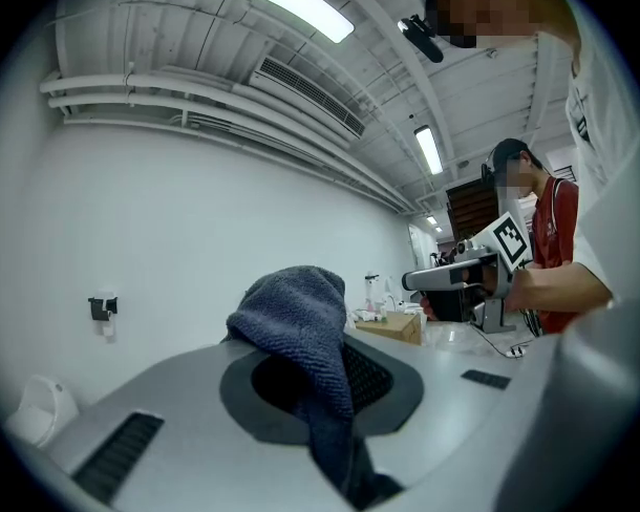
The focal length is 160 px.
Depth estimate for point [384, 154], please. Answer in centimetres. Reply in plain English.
Relative to the camera, point [384, 154] sits at a depth of 219.9 centimetres.
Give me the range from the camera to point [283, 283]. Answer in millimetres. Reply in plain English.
Point [283, 283] appears at a camera distance of 88 millimetres.
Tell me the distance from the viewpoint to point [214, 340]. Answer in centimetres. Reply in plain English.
Measured from the camera, point [214, 340] is 94.3 centimetres away.
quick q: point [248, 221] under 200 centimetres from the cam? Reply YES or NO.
YES
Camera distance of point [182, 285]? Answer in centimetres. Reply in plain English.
The depth of point [182, 285] is 87.5 centimetres.
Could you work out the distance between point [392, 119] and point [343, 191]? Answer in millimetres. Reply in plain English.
distance from point [392, 119] to point [343, 191] is roughly 1285 millimetres
